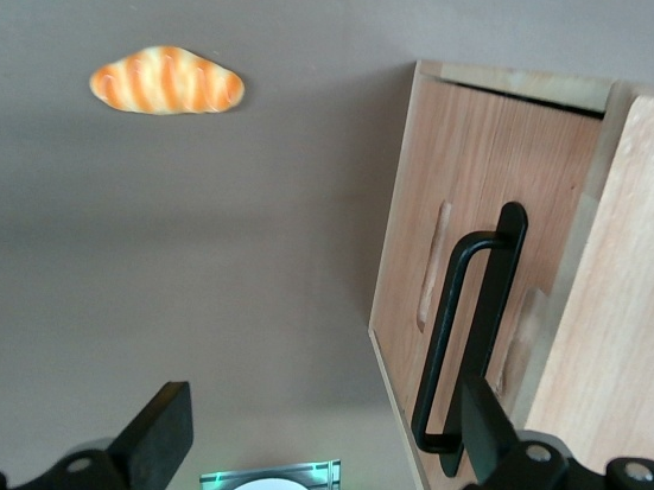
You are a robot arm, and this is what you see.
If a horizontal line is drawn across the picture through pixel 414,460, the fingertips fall above it.
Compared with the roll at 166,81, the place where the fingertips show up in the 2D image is lower.
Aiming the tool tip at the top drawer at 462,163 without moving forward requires 9.4cm to the right and 6.2cm up.
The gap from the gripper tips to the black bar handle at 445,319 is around 14.6cm.
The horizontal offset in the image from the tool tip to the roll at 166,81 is 16.3cm to the left.
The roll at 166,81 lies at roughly 42.2cm from the camera.
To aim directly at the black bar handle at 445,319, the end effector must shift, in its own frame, down.
